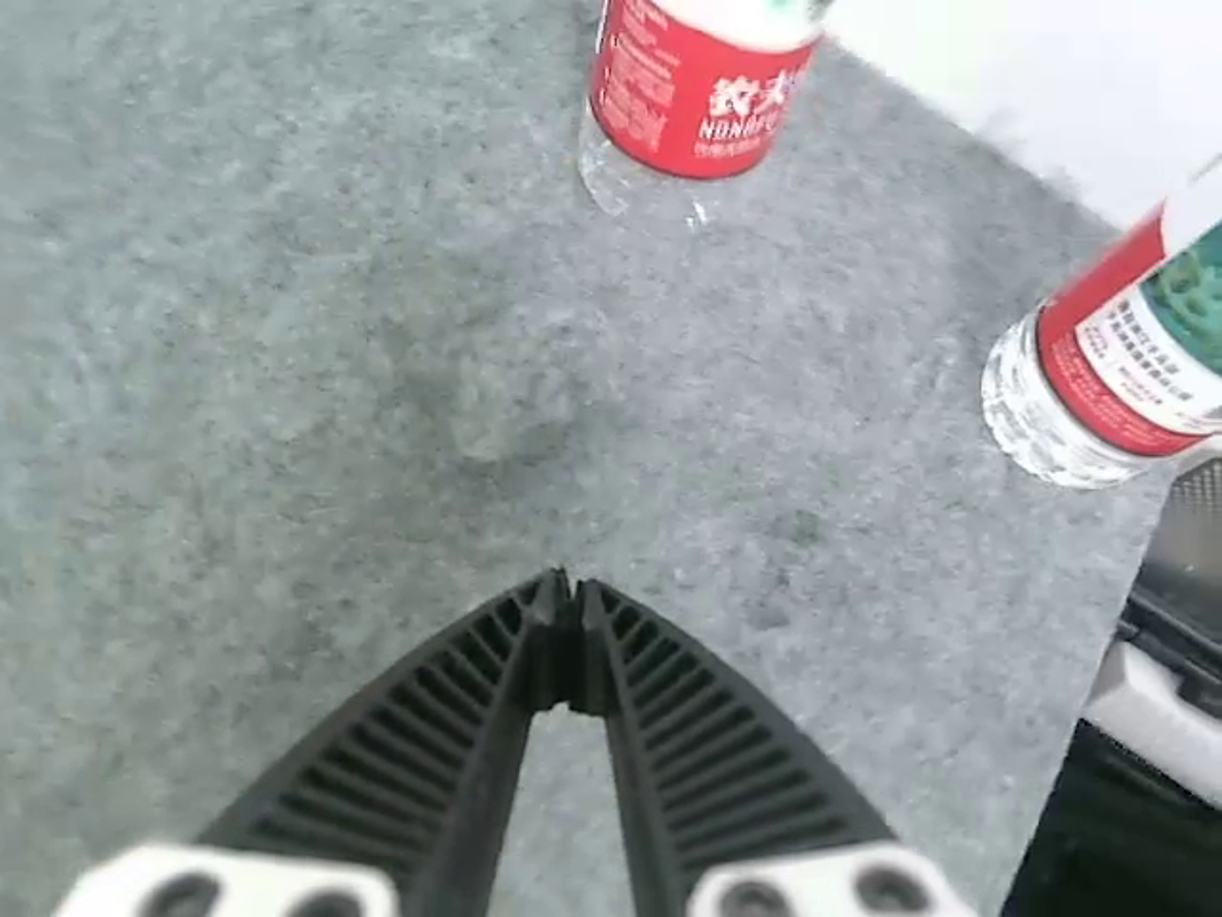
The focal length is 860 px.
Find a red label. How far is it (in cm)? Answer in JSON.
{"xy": [690, 104], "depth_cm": 23.6}
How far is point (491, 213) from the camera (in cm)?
28.1
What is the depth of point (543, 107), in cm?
29.8
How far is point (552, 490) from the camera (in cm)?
25.1
